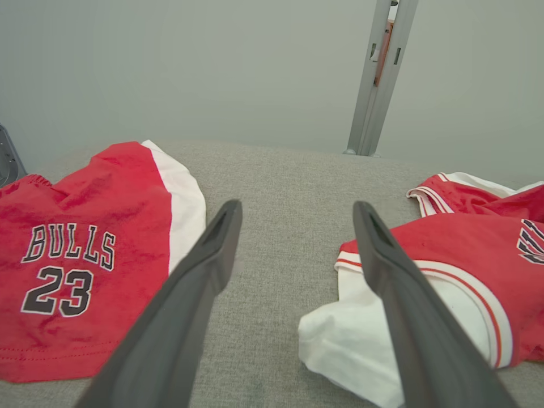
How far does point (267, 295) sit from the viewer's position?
21.4cm

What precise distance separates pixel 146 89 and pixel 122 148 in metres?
0.47

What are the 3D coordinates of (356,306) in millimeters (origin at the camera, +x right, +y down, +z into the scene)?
(47, 58, 155)

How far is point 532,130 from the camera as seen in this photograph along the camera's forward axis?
2.169 feet

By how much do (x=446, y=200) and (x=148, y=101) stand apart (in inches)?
28.44

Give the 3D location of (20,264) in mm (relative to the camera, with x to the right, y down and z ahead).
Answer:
(-166, 40, 188)

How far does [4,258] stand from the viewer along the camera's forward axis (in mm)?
184

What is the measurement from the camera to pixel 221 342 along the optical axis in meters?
0.19

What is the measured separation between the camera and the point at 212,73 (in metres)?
0.67

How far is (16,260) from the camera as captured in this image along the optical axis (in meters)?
0.19

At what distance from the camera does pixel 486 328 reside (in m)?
0.16

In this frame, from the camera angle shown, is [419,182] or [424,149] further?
[424,149]

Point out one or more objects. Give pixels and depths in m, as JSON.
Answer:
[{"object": "garment", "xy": [493, 266], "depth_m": 0.188}, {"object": "shorts", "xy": [51, 260], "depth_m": 0.198}]

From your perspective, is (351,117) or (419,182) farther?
(351,117)

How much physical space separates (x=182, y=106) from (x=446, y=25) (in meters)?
0.65

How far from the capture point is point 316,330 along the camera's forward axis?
0.15 meters

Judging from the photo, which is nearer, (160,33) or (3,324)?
(3,324)

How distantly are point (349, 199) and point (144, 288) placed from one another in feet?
0.73
